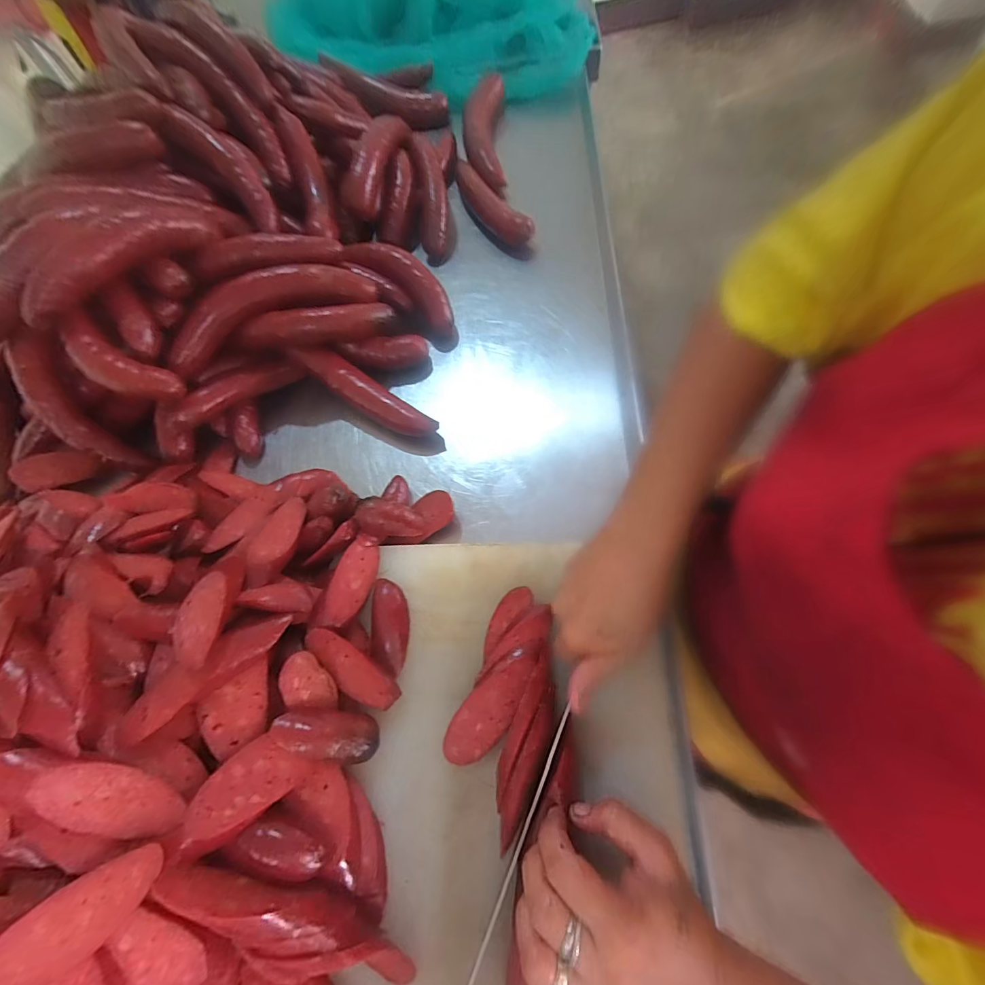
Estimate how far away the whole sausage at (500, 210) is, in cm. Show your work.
Edge pixels: (456, 178), (530, 244)
Physical span: about 14.5 cm
Span in pixels = sqrt((530 - 456)^2 + (244 - 178)^2) = 99 px
Focal length: about 430 px
Distance = focal length * physical span / span in pixels = 430 * 14.5 / 99 = 63.0 cm
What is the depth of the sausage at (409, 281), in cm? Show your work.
Edge pixels: (352, 244), (456, 345)
Physical span: about 18.0 cm
Span in pixels = sqrt((456 - 352)^2 + (345 - 244)^2) = 145 px
Distance = focal length * physical span / span in pixels = 430 * 18.0 / 145 = 53.4 cm
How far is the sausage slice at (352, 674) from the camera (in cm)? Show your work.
Edge pixels: (308, 631), (390, 707)
Physical span: about 9.0 cm
Span in pixels = sqrt((390 - 308)^2 + (707 - 631)^2) = 112 px
Distance = focal length * physical span / span in pixels = 430 * 9.0 / 112 = 34.6 cm
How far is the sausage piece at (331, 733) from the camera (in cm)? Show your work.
Edge pixels: (270, 728), (379, 743)
Physical span: about 8.3 cm
Span in pixels = sqrt((379 - 270)^2 + (743 - 728)^2) = 110 px
Distance = focal length * physical span / span in pixels = 430 * 8.3 / 110 = 32.4 cm
